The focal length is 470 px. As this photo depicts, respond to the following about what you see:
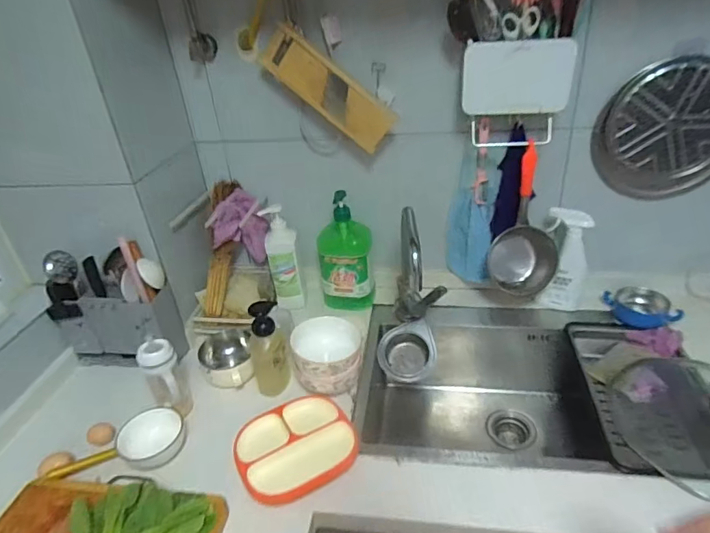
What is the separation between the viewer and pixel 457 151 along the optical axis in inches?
40.74

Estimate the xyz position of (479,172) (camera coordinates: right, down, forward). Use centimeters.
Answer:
(27.0, -20.2, 101.4)

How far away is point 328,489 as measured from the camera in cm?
77.8

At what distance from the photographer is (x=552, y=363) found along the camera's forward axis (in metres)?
1.127

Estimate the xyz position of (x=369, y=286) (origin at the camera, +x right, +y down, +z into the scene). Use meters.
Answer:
(0.036, 0.048, 1.161)

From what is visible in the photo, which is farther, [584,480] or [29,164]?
[29,164]

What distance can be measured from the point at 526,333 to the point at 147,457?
2.811 feet

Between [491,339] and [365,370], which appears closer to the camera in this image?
[365,370]

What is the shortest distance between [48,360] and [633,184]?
132.3cm

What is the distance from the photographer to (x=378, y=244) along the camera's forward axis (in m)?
1.205

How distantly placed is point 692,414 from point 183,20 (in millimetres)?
1264

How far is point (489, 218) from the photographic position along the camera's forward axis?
3.572 feet

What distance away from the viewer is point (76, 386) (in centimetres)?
107.2

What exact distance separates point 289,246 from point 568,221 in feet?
2.092

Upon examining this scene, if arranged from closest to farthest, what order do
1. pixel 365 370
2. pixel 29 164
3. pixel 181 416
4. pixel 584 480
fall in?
pixel 584 480 → pixel 181 416 → pixel 365 370 → pixel 29 164

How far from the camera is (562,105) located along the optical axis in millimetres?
878

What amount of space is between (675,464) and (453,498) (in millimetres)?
407

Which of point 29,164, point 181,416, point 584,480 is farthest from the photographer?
point 29,164

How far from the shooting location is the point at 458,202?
108.9 cm

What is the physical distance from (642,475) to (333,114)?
860 mm

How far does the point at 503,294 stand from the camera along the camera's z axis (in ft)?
3.689

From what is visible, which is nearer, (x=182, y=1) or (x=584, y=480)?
(x=584, y=480)

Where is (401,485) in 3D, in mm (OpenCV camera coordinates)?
(78, 364, 779)
